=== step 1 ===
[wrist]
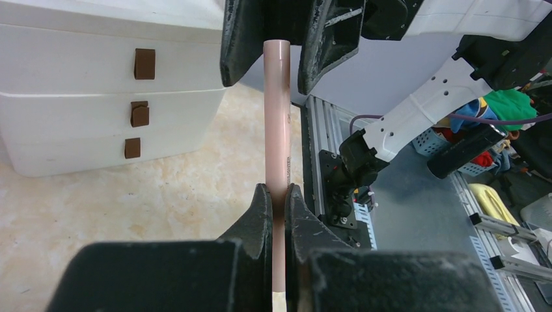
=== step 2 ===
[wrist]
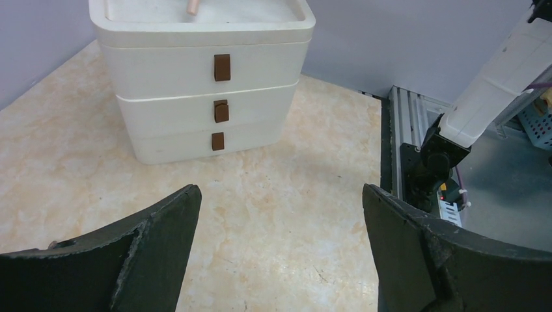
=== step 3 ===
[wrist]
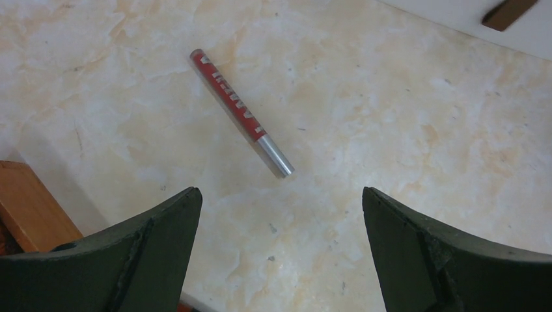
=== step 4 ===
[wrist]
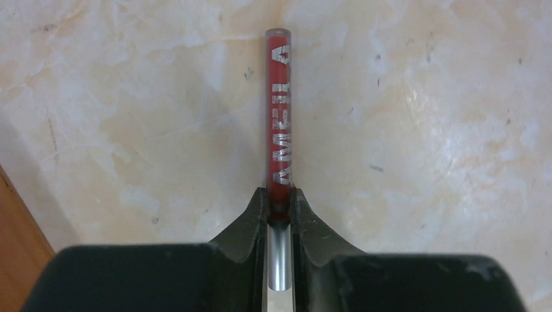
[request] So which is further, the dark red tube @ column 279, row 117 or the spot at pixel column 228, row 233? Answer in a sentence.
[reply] Of the dark red tube @ column 279, row 117 and the spot at pixel column 228, row 233, the camera is farther from the dark red tube @ column 279, row 117.
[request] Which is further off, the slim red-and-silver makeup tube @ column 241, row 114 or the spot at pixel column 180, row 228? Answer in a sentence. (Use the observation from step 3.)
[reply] Of the slim red-and-silver makeup tube @ column 241, row 114 and the spot at pixel column 180, row 228, the one with the larger depth is the slim red-and-silver makeup tube @ column 241, row 114.
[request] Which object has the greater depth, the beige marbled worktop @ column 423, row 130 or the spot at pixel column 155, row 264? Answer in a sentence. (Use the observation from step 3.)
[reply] Comparing the spot at pixel column 155, row 264 and the beige marbled worktop @ column 423, row 130, the more distant object is the beige marbled worktop @ column 423, row 130.
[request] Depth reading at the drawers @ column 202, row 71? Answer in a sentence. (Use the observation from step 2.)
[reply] From the lens, the drawers @ column 202, row 71 are about 37 centimetres away.
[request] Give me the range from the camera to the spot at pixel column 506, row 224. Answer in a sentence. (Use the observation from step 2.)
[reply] Along the camera's viewing axis, the spot at pixel column 506, row 224 is 56 centimetres out.
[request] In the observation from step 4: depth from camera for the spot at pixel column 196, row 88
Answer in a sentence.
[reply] The spot at pixel column 196, row 88 is at a depth of 15 centimetres.
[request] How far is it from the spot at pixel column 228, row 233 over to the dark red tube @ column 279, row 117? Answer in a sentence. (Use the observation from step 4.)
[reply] Between the spot at pixel column 228, row 233 and the dark red tube @ column 279, row 117, the distance is 7 centimetres.
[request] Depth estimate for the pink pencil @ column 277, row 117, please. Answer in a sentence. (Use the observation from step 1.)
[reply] The pink pencil @ column 277, row 117 lies at roughly 13 centimetres from the camera.
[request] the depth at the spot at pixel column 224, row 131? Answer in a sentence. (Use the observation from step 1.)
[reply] The image puts the spot at pixel column 224, row 131 at a depth of 59 centimetres.
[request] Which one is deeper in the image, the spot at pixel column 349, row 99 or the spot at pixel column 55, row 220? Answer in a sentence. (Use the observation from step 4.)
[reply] Comparing how far the spot at pixel column 55, row 220 and the spot at pixel column 349, row 99 are from the camera, the farther is the spot at pixel column 55, row 220.
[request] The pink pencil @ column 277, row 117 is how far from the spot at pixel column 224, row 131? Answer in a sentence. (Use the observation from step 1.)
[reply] Measured in 3D, the distance from the spot at pixel column 224, row 131 to the pink pencil @ column 277, row 117 is 48 centimetres.
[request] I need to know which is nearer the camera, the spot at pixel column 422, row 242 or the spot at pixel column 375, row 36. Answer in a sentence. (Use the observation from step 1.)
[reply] For the spot at pixel column 422, row 242 versus the spot at pixel column 375, row 36, closer to the camera is the spot at pixel column 375, row 36.
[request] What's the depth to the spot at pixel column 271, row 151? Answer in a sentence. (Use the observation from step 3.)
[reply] Along the camera's viewing axis, the spot at pixel column 271, row 151 is 24 centimetres out.
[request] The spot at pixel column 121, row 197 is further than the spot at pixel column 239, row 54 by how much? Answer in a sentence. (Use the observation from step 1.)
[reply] Behind the spot at pixel column 239, row 54, at a greater camera distance, sits the spot at pixel column 121, row 197, by 27 centimetres.
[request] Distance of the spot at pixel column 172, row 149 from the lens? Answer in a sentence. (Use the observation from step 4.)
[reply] Relative to the camera, the spot at pixel column 172, row 149 sits at a depth of 16 centimetres.
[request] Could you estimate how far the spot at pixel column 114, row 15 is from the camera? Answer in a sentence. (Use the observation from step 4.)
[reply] The z-distance from the camera to the spot at pixel column 114, row 15 is 15 centimetres.
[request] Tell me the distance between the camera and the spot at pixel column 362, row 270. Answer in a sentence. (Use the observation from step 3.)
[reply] The spot at pixel column 362, row 270 is at a depth of 25 centimetres.
